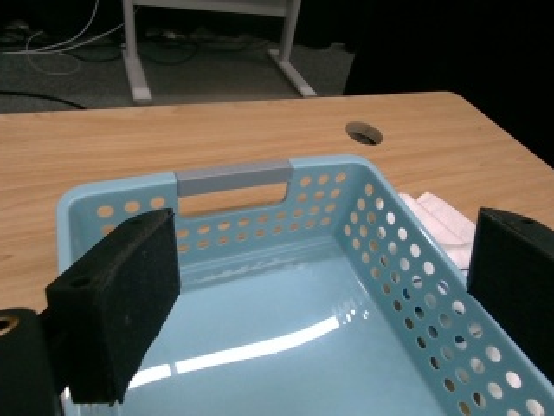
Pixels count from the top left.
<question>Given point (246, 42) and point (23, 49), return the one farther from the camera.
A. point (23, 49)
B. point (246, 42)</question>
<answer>B. point (246, 42)</answer>
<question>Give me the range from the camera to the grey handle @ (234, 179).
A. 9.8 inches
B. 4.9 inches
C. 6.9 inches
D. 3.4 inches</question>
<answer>A. 9.8 inches</answer>
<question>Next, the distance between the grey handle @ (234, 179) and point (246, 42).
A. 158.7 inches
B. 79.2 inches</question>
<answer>B. 79.2 inches</answer>
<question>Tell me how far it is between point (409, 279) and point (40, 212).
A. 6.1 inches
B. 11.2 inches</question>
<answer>B. 11.2 inches</answer>
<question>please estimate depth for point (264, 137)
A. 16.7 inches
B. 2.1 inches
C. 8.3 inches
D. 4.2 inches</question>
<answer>A. 16.7 inches</answer>
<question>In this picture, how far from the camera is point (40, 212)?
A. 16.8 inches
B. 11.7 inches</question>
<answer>B. 11.7 inches</answer>
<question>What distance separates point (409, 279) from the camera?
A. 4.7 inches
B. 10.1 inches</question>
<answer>B. 10.1 inches</answer>
